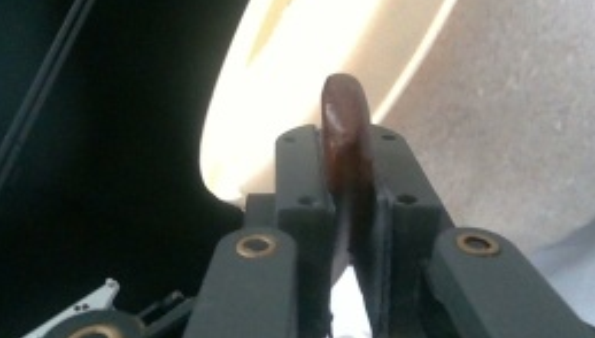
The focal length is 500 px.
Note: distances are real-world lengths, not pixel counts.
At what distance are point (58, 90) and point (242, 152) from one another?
107.2 centimetres

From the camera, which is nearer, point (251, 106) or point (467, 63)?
point (467, 63)

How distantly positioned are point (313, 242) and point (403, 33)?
0.077 metres

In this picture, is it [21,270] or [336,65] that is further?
[21,270]

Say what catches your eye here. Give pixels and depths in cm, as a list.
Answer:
- bin (495,93): 15.7 cm
- spoon handle (345,139): 8.8 cm

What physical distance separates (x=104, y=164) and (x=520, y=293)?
1.188 m

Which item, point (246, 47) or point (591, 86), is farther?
point (246, 47)

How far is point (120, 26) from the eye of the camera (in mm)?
1184

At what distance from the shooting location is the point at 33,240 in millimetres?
1078

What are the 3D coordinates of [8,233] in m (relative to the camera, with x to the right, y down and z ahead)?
(-0.616, 0.136, 1.060)

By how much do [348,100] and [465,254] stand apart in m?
0.035

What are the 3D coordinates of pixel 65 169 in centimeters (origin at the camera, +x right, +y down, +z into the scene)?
(-52.1, -0.1, 111.4)

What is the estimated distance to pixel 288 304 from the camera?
61 millimetres

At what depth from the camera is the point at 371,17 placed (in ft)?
0.439

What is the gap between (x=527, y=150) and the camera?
0.170 meters

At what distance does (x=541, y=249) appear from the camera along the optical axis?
0.721ft

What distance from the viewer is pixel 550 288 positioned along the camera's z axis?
2.45 inches

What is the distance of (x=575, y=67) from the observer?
0.528 feet
